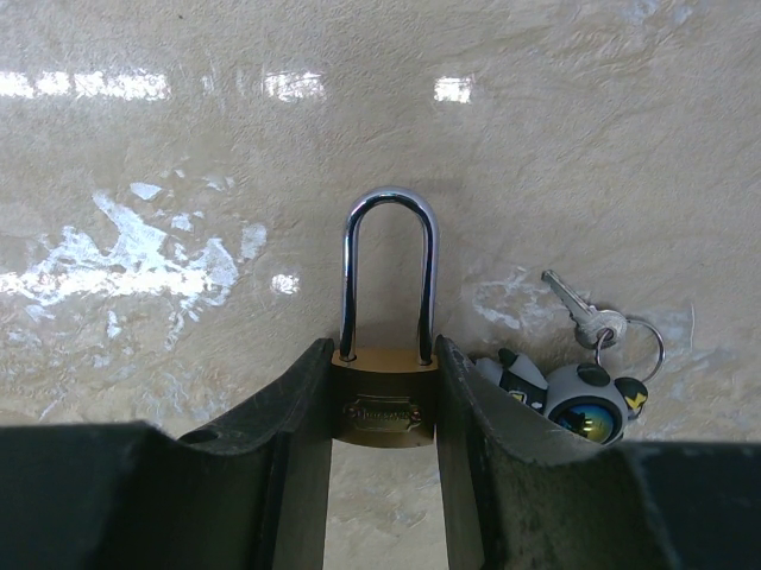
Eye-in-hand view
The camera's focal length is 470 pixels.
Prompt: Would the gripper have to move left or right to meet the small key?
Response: Right.

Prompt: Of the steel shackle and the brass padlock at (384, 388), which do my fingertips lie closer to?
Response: The brass padlock.

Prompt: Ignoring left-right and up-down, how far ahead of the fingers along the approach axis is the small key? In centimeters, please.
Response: 0.7 cm.

